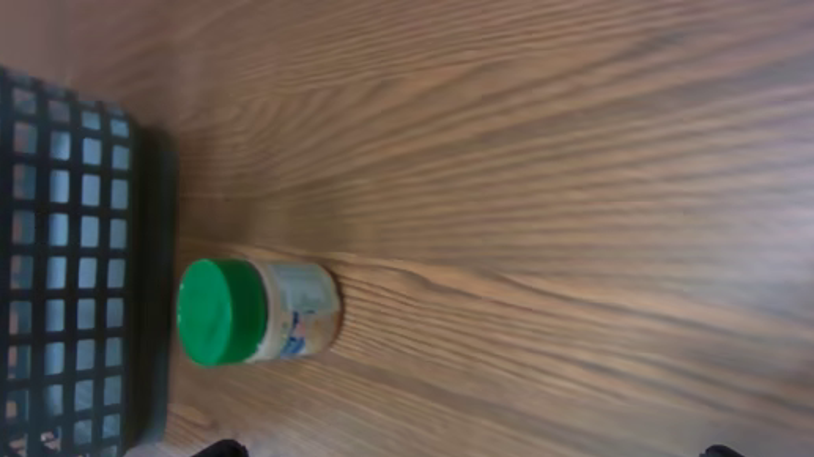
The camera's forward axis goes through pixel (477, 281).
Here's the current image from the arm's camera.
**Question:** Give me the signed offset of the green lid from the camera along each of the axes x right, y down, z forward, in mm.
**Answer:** (-151, 7, 299)

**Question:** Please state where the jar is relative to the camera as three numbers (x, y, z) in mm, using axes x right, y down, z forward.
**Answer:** (-132, 16, 307)

